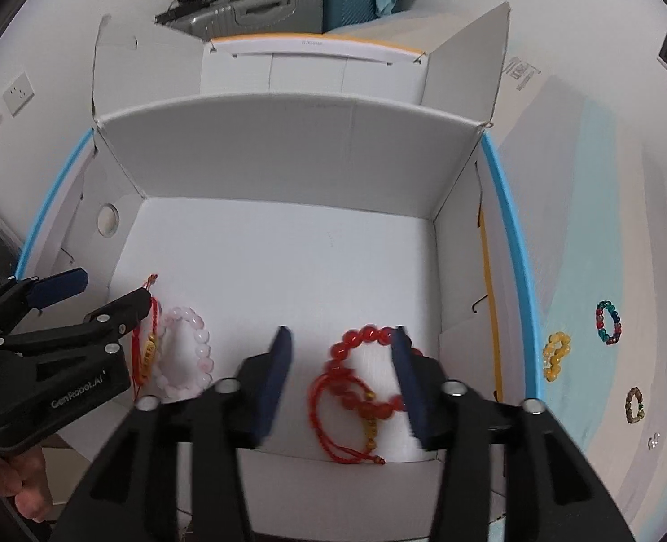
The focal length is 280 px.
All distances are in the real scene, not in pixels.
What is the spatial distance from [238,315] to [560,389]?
0.316 meters

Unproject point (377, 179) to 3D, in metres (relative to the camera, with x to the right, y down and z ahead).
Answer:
(0.036, -0.077, 0.222)

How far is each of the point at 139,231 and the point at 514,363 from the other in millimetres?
344

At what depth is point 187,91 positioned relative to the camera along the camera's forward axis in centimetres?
30.3

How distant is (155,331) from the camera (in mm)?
197

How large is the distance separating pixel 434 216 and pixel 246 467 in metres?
0.281

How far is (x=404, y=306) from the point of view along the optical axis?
22.4cm

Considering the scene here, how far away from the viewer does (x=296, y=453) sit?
17.3cm

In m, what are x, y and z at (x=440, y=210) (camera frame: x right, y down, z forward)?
(0.100, -0.057, 0.244)

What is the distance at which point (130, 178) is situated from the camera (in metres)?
0.230

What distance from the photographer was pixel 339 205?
10.20 inches

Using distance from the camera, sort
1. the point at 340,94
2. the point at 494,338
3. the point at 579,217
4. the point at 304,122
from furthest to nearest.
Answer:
the point at 579,217
the point at 304,122
the point at 340,94
the point at 494,338

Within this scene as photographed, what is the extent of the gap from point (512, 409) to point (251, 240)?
235 mm

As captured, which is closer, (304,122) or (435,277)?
(304,122)

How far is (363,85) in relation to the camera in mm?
330

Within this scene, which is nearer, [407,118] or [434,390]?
[434,390]

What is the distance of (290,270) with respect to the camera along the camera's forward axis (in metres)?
0.235

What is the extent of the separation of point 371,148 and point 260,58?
0.933 ft

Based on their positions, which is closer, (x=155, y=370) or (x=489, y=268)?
(x=489, y=268)

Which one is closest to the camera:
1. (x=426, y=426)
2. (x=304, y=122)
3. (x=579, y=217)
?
(x=426, y=426)

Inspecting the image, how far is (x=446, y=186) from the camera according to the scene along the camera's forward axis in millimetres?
216

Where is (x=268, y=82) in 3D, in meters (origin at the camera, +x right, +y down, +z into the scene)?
(-0.099, -0.275, 0.329)

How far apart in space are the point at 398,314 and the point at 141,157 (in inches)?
11.12
